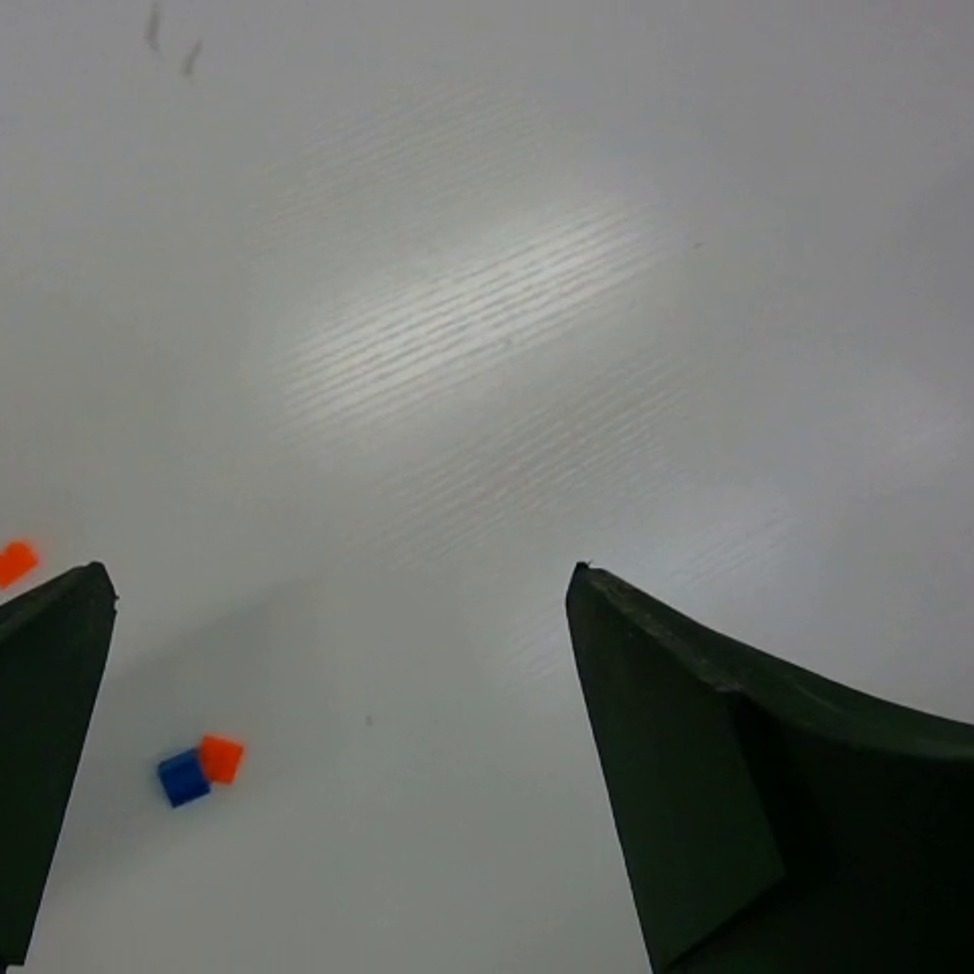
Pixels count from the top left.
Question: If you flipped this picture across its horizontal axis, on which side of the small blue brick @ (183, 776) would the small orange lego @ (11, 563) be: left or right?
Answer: Left.

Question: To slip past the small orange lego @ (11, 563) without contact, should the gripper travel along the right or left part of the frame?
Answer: Right.

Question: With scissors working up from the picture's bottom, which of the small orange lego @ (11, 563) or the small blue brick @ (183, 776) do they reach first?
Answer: The small blue brick.

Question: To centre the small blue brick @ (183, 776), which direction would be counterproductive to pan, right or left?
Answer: Right.

